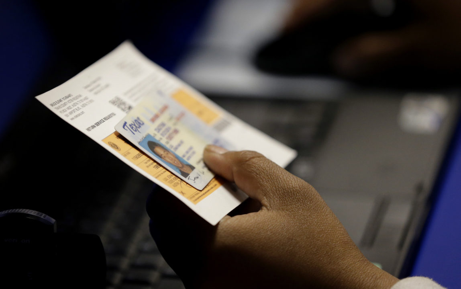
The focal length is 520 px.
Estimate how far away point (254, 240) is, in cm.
24.9
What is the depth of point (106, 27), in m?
0.414
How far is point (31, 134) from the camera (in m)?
0.317
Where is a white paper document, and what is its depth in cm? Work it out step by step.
Location: (160, 130)
Opposite edges: (73, 78), (285, 164)
Apparent size = sqrt((285 - 73)^2 + (164 - 78)^2) = 229 px
Real size: about 12.2 cm
Depth = focal length * real size / apparent size = 520 * 12.2 / 229 = 27.7 cm
